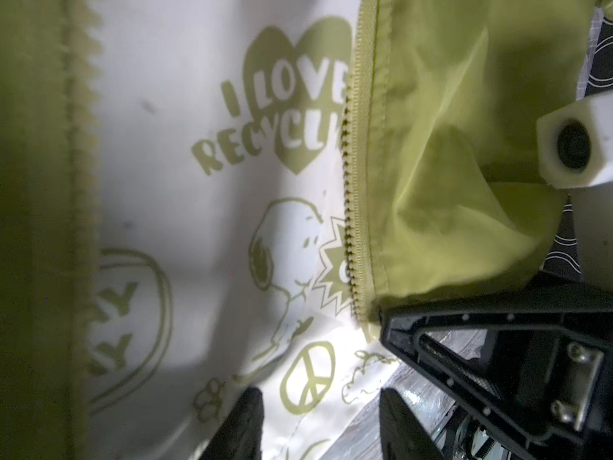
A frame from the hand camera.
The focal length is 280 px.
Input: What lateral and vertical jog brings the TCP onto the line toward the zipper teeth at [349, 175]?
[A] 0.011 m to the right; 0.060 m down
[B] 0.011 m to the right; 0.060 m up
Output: [B]
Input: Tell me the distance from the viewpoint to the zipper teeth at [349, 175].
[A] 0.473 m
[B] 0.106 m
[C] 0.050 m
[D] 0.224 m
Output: [B]
